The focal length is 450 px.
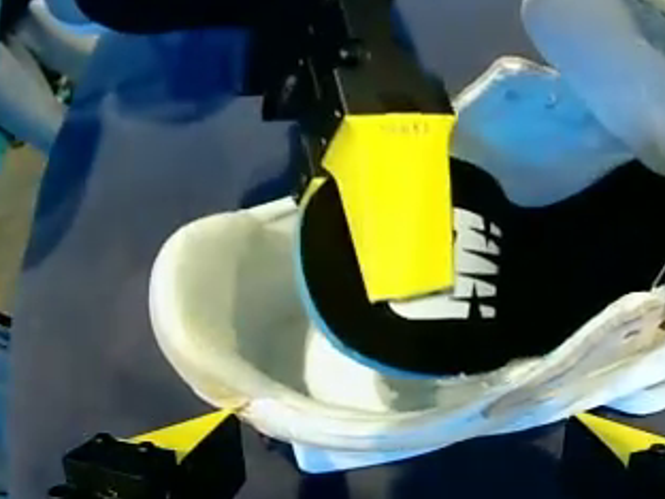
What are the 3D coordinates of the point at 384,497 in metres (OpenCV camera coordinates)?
(0.020, 0.109, 0.175)

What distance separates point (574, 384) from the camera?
0.088 meters

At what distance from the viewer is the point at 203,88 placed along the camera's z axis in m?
0.326

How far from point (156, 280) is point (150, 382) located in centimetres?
15.8

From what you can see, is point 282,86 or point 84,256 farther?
point 84,256

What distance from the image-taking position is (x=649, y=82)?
0.076 metres

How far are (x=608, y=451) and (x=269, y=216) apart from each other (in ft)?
0.368

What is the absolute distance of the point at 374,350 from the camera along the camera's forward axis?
4.01 inches

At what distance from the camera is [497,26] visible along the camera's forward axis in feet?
0.894

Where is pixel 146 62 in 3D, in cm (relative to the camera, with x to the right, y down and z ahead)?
(-18.2, -17.4, 37.5)

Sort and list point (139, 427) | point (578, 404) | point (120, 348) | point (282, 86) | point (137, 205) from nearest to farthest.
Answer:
point (578, 404), point (282, 86), point (139, 427), point (120, 348), point (137, 205)

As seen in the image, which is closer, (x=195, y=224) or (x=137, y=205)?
(x=195, y=224)

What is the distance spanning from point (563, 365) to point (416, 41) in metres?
0.263

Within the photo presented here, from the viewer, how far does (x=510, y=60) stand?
0.350ft

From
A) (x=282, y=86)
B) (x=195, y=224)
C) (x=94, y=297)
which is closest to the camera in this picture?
(x=195, y=224)

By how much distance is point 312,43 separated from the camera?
0.387 ft

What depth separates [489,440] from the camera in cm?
17.3

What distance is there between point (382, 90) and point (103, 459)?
96 mm

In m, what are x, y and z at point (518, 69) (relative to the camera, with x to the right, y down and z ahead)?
(0.049, -0.049, 0.106)

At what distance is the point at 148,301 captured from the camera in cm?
25.5

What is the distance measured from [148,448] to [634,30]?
0.128 metres

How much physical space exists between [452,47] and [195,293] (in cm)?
24.8

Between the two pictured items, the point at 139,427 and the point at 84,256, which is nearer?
the point at 139,427
